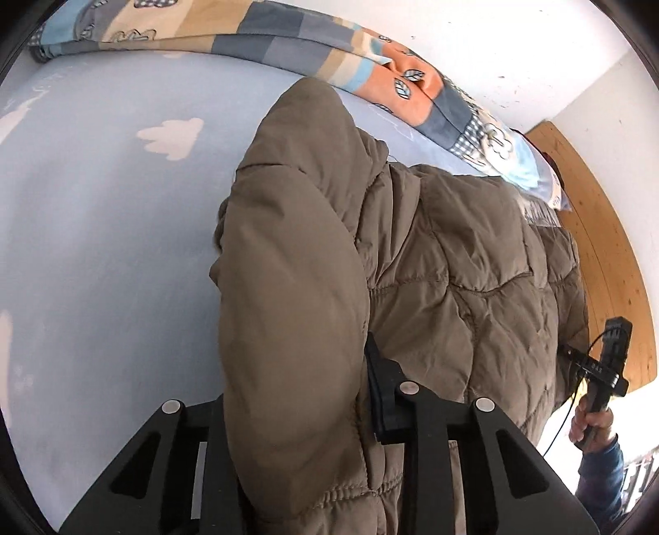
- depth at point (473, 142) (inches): 21
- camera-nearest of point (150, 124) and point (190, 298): point (190, 298)
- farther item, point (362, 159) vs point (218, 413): point (362, 159)
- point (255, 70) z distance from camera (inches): 14
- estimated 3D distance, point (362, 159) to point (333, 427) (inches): 5
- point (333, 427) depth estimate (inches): 3
